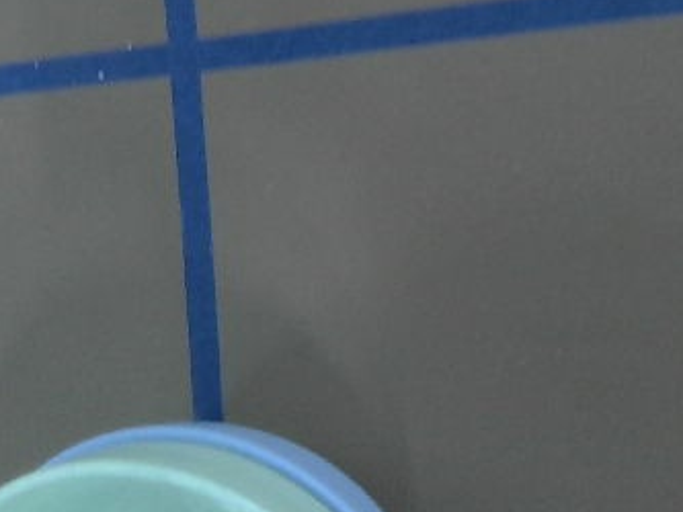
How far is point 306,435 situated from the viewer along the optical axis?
288mm

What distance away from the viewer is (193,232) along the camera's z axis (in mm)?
292

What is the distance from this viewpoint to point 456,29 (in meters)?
0.26

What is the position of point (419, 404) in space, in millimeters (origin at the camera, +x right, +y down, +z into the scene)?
(22, 43, 278)

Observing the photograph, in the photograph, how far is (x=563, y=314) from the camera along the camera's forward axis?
0.867ft

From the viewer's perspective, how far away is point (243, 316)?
29.1cm

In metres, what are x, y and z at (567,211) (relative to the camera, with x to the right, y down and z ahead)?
(0.062, -0.012, 0.261)

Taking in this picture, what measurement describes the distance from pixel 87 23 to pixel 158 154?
49 millimetres

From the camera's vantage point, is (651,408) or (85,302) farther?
(85,302)

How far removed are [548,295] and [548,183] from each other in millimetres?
31

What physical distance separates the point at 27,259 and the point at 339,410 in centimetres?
11.3

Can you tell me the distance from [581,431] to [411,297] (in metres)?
0.06

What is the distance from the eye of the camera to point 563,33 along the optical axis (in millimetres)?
256

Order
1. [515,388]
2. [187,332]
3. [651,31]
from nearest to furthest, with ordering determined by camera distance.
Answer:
[651,31]
[515,388]
[187,332]

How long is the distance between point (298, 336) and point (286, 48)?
8.7 cm

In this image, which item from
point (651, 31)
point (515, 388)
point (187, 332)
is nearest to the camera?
point (651, 31)

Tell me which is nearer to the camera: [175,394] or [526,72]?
[526,72]

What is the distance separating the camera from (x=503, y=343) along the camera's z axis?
27.0 cm

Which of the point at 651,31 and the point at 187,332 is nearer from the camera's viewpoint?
the point at 651,31

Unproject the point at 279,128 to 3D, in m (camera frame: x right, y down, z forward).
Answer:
(-0.018, -0.038, 0.281)

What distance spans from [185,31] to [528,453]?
16.0 centimetres

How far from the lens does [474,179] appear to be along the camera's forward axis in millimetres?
267

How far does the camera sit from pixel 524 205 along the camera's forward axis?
0.866 feet
